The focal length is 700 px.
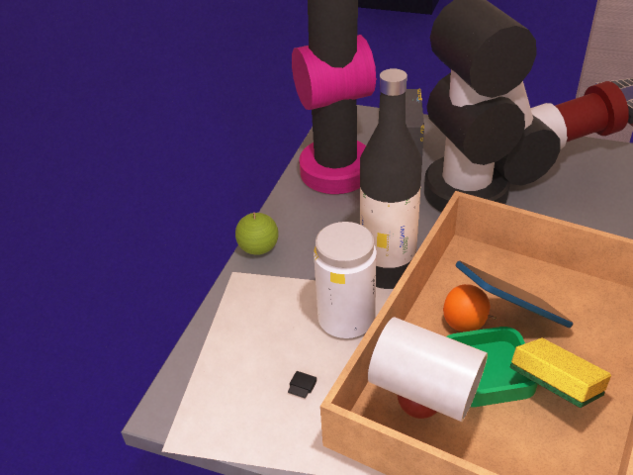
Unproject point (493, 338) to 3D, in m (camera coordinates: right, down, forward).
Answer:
(0.217, 0.125, 0.864)

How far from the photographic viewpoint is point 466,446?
76.7cm

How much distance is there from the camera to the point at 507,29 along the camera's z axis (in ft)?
2.84

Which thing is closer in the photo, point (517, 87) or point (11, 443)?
point (517, 87)

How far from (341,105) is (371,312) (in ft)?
1.08

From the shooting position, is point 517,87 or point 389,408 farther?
point 517,87

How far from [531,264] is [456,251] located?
4.07 inches

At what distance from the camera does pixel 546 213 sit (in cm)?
105.6

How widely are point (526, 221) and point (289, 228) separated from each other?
0.34 m

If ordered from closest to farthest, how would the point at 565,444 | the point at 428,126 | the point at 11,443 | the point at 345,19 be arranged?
the point at 565,444, the point at 345,19, the point at 428,126, the point at 11,443

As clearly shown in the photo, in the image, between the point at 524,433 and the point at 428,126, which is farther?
the point at 428,126

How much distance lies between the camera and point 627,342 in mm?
863

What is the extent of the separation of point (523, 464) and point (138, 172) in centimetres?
214.7

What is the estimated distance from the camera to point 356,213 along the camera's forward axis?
3.533ft

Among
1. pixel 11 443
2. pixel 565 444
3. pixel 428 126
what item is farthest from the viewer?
pixel 11 443

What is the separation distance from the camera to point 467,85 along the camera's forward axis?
93.8cm

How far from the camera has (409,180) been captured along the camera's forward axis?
839 millimetres

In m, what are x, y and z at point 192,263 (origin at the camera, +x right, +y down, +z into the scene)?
(-0.398, 0.084, 2.255)

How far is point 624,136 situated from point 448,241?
3.544 ft

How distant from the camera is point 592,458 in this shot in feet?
2.46

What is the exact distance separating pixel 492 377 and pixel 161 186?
6.353 ft

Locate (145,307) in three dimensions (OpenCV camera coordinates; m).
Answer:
(-0.514, 0.210, 2.121)

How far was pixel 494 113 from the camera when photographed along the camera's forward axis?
3.095ft
